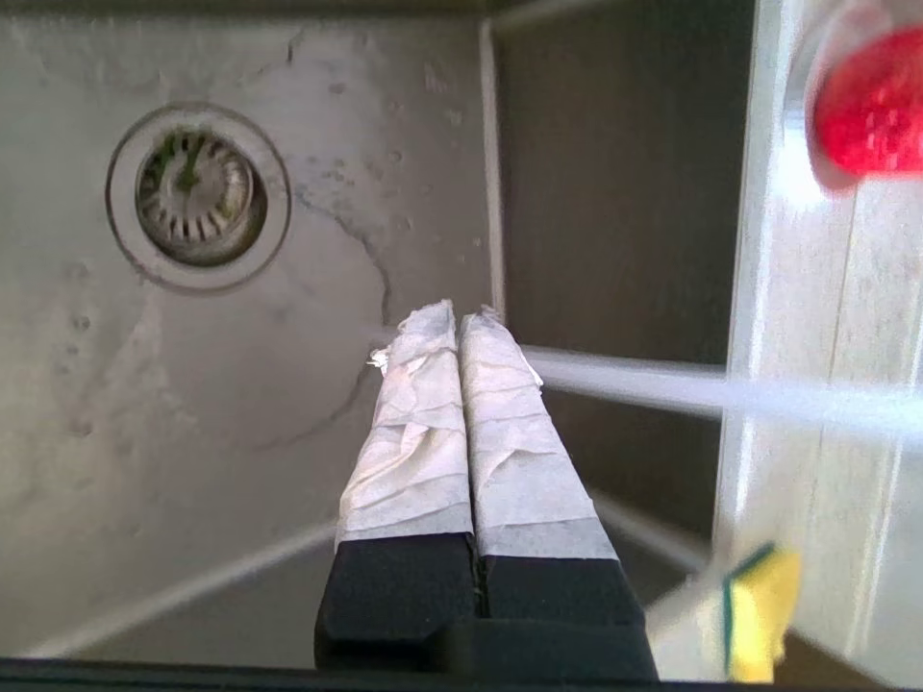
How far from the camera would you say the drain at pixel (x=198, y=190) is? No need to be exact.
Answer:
Around 41 centimetres.
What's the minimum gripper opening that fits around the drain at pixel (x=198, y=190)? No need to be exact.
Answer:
Roughly 12 centimetres.
